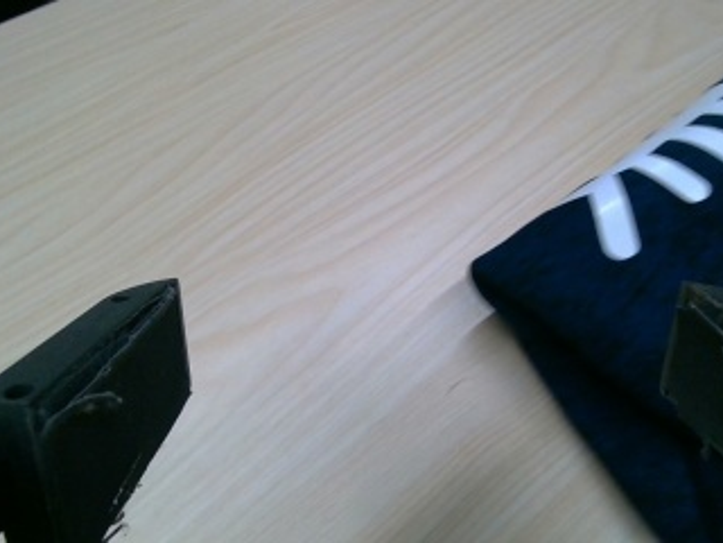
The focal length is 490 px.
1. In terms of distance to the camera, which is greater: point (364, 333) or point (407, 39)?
point (407, 39)
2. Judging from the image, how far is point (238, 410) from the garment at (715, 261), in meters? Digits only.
0.170
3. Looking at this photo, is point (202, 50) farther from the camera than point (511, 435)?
Yep.
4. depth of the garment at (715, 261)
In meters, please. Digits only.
0.159
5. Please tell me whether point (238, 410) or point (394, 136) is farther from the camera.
point (394, 136)
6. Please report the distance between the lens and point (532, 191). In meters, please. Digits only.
0.214
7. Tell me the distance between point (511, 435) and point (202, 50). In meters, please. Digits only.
0.289
